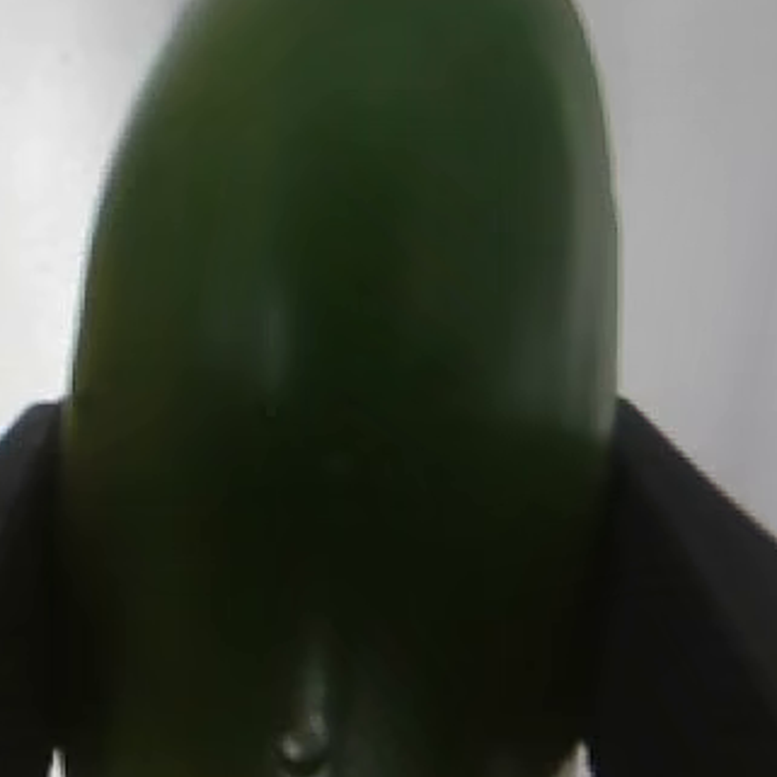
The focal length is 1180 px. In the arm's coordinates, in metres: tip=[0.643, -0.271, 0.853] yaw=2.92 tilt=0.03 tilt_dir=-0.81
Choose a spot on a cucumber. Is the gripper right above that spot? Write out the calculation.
Cucumber: at (342, 398)
Spot straight below the gripper: (323, 476)
Error right in the image ≈ 0.001 m
Error up in the image ≈ 0.026 m
Image right, in the arm's axes = (cos(yaw), sin(yaw)) = (cos(2.92), sin(2.92)) = (-0.976, 0.220)
Image up, in the arm's axes = (-sin(yaw), cos(yaw)) = (-0.220, -0.976)
Move = error right * image right + error up * image up = 0.001 * (-0.976, 0.220) + 0.026 * (-0.220, -0.976) = (-0.007, -0.025) m
Target = tip + move = (0.643, -0.271) + (-0.007, -0.025) = (0.636, -0.296) m
Distance to move = sqrt((-0.007)^2 + (-0.025)^2) = 0.026 m
Lined up (within 0.02 m)? 0.026 >= 0.02, so no
